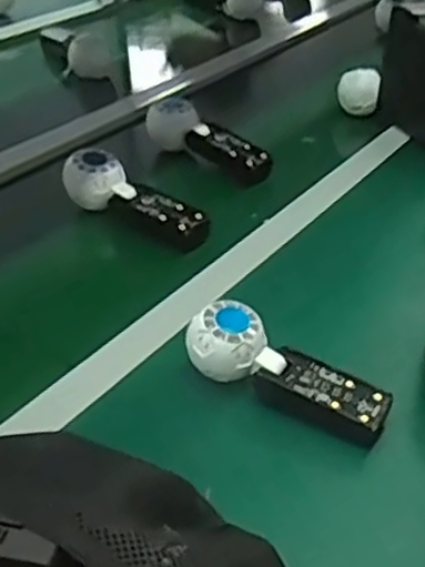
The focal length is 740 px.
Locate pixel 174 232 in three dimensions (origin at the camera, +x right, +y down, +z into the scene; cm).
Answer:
(-3.8, -5.1, 80.5)

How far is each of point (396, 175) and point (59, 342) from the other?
0.485m

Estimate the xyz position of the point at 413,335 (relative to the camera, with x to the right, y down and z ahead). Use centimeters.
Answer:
(18.1, 4.5, 65.4)

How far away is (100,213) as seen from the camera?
85.7 cm

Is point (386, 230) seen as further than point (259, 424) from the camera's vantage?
Yes

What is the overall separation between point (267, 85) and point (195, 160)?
1.253m

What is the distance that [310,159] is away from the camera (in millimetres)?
1163

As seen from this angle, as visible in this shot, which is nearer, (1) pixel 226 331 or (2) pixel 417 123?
(1) pixel 226 331

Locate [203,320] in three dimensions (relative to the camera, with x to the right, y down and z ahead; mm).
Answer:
(-7, 29, 593)

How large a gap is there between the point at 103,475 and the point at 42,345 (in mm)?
571

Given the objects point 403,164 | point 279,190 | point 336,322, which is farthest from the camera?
point 279,190

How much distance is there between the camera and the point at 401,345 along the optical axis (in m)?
0.643

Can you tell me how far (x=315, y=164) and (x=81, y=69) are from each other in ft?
1.247

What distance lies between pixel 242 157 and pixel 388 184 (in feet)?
0.603

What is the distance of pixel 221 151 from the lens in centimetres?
94.3

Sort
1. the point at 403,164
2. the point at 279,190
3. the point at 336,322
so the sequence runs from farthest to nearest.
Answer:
the point at 279,190, the point at 403,164, the point at 336,322

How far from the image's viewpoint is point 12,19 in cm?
148.4

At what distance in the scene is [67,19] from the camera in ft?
4.930

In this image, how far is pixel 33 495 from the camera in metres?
0.424

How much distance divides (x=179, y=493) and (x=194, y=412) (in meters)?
0.117

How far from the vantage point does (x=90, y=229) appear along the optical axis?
2.861 feet

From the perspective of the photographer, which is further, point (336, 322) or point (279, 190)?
point (279, 190)

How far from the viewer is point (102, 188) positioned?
2.768 feet
